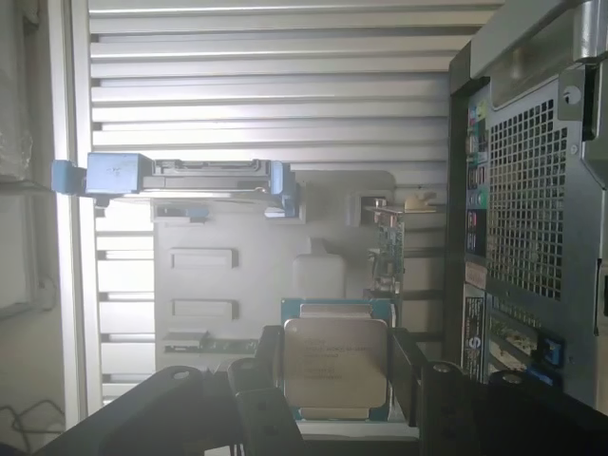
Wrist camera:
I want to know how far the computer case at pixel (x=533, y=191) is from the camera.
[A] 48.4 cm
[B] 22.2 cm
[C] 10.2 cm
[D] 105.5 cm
[B] 22.2 cm
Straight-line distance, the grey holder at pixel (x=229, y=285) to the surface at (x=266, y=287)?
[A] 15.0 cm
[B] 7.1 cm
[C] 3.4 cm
[C] 3.4 cm
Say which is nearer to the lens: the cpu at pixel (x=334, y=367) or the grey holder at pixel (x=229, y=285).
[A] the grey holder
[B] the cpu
[B] the cpu
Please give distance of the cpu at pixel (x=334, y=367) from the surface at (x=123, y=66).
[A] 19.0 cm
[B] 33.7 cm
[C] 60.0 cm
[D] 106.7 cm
[B] 33.7 cm
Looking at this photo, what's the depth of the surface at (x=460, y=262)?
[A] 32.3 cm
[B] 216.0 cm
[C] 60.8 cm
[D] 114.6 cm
[A] 32.3 cm
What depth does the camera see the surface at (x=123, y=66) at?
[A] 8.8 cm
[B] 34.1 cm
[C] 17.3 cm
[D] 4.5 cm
[B] 34.1 cm
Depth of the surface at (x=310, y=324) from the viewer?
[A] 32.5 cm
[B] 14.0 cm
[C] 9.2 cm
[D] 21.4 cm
[B] 14.0 cm
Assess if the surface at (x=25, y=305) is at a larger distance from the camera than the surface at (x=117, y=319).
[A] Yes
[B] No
[A] Yes
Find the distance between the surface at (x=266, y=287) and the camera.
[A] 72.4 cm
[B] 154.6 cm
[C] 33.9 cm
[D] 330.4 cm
[C] 33.9 cm
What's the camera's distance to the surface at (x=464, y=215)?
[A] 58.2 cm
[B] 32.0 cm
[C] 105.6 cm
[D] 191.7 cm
[B] 32.0 cm
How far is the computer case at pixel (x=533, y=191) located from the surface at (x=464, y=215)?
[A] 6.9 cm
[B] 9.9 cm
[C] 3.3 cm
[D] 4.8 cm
[B] 9.9 cm
